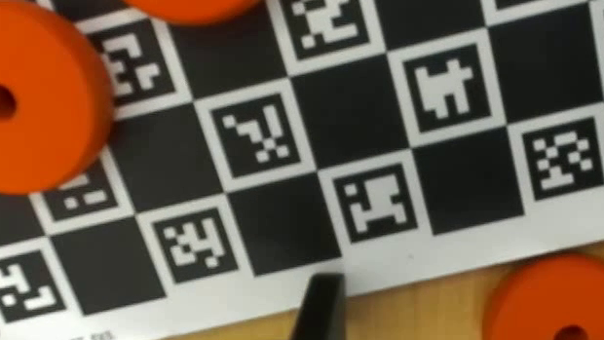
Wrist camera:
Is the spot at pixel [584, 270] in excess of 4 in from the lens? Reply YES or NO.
YES
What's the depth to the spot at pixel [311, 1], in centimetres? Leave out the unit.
14.1
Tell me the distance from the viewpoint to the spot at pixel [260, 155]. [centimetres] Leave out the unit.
15.0
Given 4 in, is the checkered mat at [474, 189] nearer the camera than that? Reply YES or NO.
NO
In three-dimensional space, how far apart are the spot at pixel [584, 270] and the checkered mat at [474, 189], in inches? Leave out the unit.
1.2
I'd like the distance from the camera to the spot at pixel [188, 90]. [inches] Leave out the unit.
5.8
